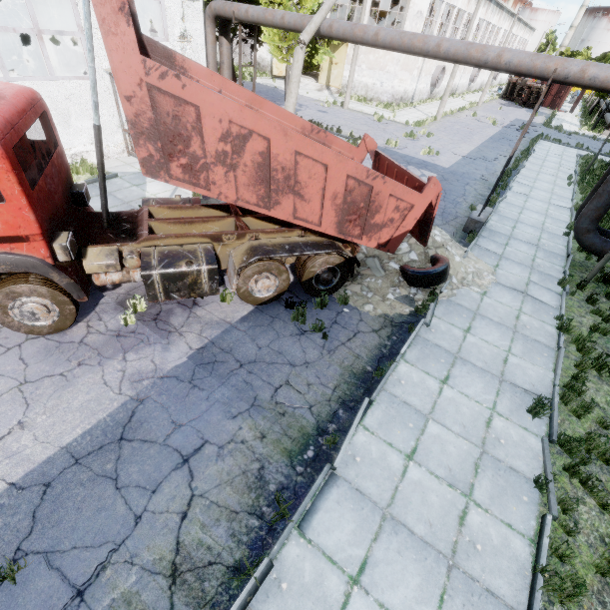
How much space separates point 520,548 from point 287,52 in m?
22.2

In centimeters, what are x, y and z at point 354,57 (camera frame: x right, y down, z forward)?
(394, -1950, 2558)

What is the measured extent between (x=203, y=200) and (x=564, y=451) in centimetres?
1192

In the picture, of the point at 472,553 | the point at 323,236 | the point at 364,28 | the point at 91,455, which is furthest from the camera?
the point at 364,28

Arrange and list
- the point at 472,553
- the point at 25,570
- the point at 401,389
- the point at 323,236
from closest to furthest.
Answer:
1. the point at 25,570
2. the point at 472,553
3. the point at 401,389
4. the point at 323,236

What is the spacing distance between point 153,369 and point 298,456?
10.4 feet

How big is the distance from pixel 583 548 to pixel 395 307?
5359mm

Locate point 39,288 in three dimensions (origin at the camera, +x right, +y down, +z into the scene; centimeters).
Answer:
(-467, -29, 561)

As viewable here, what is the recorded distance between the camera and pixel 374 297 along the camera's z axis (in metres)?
8.54

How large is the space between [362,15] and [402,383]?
94.9ft

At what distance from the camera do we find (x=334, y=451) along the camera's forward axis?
210 inches

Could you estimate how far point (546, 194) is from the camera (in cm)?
1733

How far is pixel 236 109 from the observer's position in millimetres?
4697

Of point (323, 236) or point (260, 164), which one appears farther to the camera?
point (323, 236)

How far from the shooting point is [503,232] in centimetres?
1291

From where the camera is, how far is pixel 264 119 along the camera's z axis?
4905mm

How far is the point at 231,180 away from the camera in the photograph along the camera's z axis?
533 cm

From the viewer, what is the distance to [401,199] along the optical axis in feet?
22.4

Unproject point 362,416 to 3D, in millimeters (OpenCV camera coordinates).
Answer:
(1073, 2078, 5886)

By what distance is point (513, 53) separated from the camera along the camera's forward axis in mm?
9453

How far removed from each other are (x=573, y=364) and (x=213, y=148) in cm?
915

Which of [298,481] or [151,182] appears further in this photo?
[151,182]
